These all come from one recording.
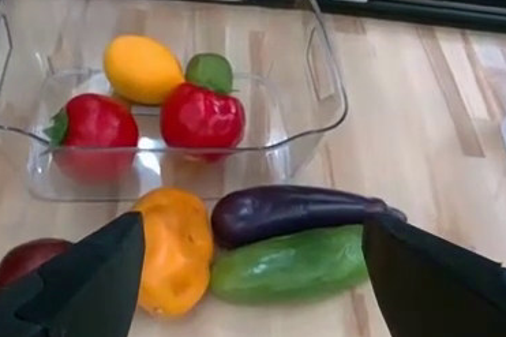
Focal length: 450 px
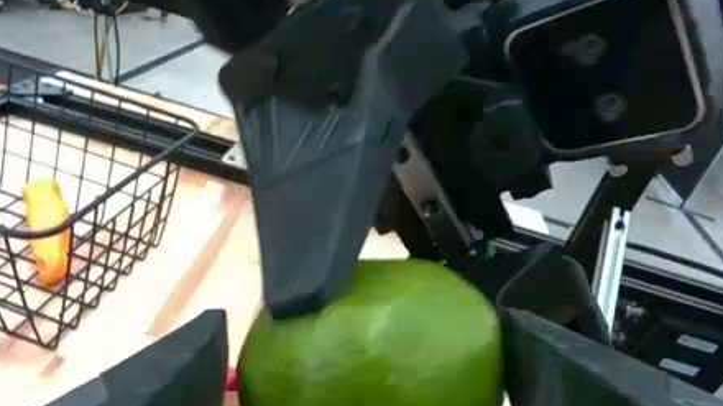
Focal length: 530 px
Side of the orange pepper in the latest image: left.
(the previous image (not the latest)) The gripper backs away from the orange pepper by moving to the right.
